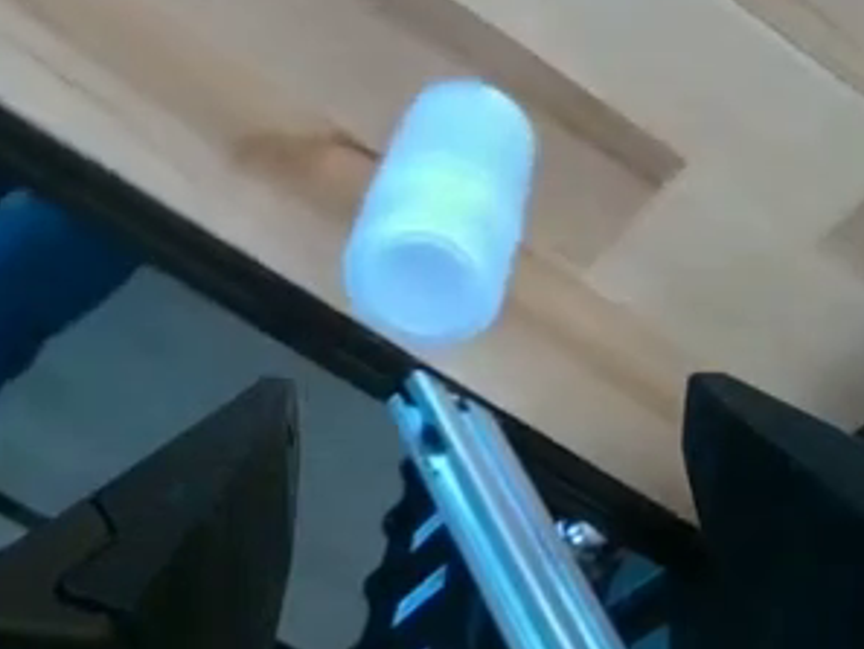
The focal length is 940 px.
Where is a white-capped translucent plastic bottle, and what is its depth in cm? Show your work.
Location: (434, 240)
Opposite edges: (370, 187), (519, 236)
Span in pixels = sqrt((519 - 370)**2 + (236 - 187)**2) = 157 px
Physical span ~ 3.1 cm
Depth = focal length * physical span / span in pixels = 940 * 3.1 / 157 = 18.6 cm
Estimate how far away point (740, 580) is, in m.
0.09
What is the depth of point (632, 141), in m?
0.22
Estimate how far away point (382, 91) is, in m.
0.23
